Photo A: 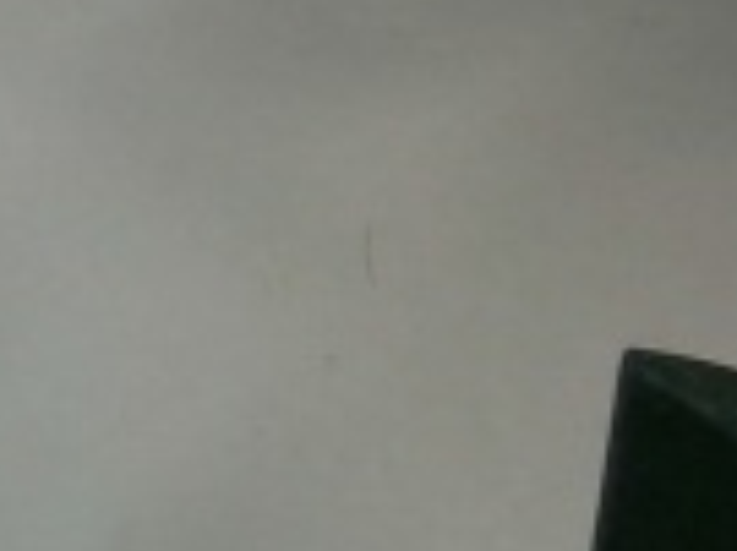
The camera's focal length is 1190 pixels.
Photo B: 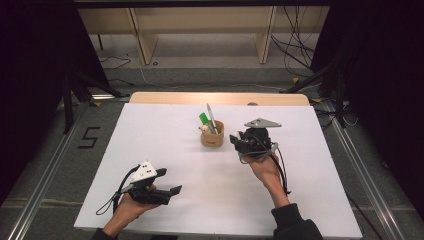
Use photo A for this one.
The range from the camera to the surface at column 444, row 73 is 25.8 centimeters.
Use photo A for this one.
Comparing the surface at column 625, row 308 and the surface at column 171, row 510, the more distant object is the surface at column 625, row 308.
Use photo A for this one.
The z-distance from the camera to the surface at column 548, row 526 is 18.7 centimeters.
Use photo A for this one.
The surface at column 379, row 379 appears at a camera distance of 19.7 centimeters.
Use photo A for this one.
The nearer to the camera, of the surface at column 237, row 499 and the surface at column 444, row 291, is the surface at column 237, row 499.
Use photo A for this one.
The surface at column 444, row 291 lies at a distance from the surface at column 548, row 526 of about 4.6 centimeters.
